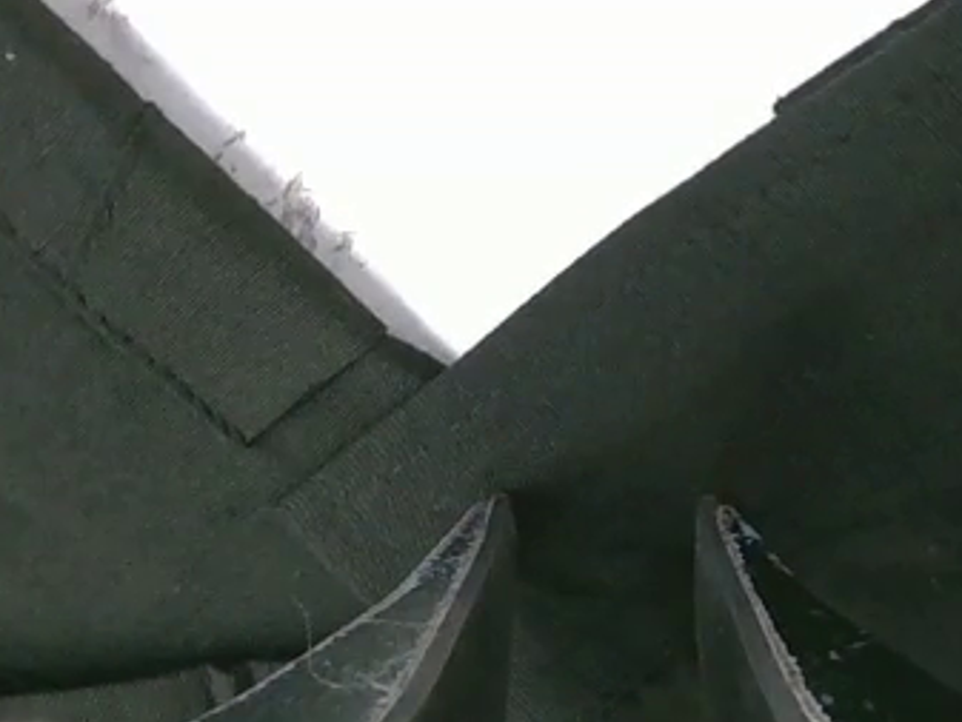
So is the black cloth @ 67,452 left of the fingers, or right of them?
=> Left
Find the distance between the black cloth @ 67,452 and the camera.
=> 14.8 cm
